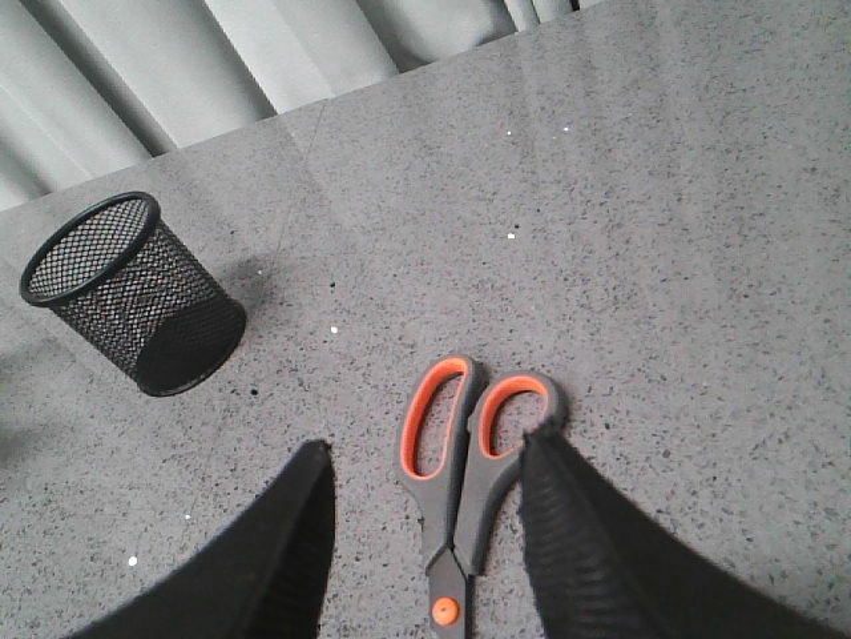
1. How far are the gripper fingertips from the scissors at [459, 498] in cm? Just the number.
17.1
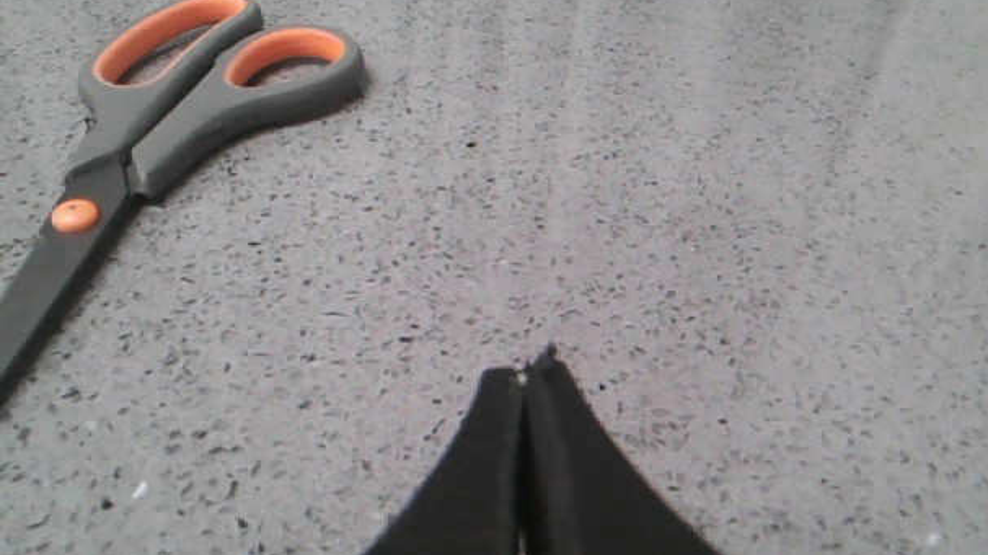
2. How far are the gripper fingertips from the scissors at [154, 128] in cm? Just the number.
15.6
